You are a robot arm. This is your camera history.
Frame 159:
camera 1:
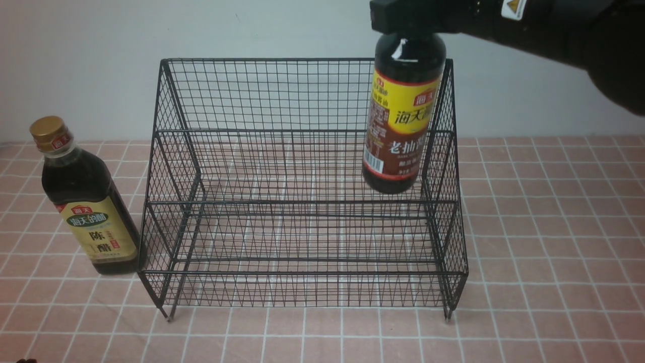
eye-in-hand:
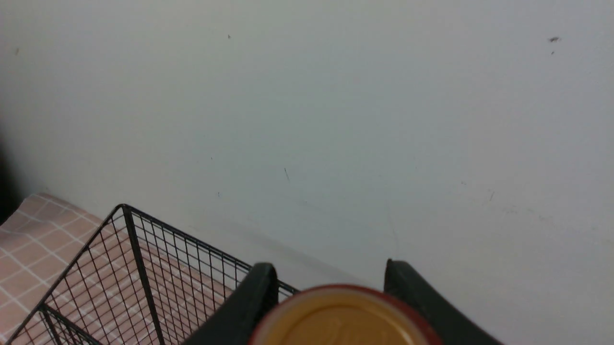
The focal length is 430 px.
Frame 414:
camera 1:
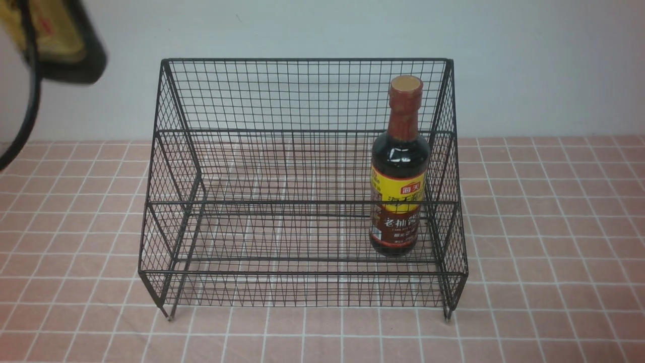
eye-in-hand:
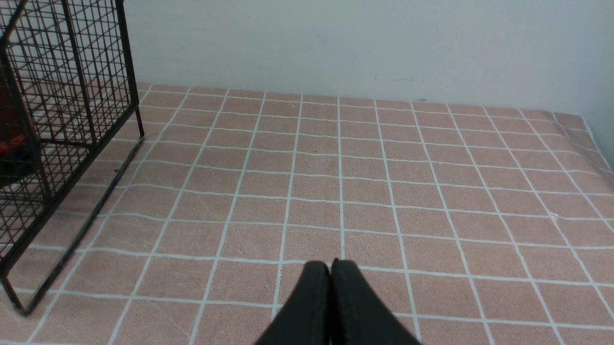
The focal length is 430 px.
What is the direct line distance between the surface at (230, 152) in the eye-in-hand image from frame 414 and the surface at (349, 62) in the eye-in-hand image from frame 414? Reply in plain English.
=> About 20.9 cm.
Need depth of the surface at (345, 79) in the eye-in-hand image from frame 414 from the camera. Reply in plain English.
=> The camera is 58.1 cm from the surface at (345, 79) in the eye-in-hand image from frame 414.
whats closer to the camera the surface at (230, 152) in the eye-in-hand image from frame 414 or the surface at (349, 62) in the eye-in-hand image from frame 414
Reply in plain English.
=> The surface at (230, 152) in the eye-in-hand image from frame 414 is the nearer one.
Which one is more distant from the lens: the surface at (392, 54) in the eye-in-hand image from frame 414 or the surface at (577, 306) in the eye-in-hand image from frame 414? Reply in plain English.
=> The surface at (392, 54) in the eye-in-hand image from frame 414 is further.
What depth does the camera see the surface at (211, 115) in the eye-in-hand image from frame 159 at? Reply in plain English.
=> The surface at (211, 115) in the eye-in-hand image from frame 159 sits about 46.5 cm away.
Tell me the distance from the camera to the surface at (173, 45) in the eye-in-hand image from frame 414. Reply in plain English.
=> Looks like 55.5 cm.
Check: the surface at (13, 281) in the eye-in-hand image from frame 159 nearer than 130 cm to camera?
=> yep
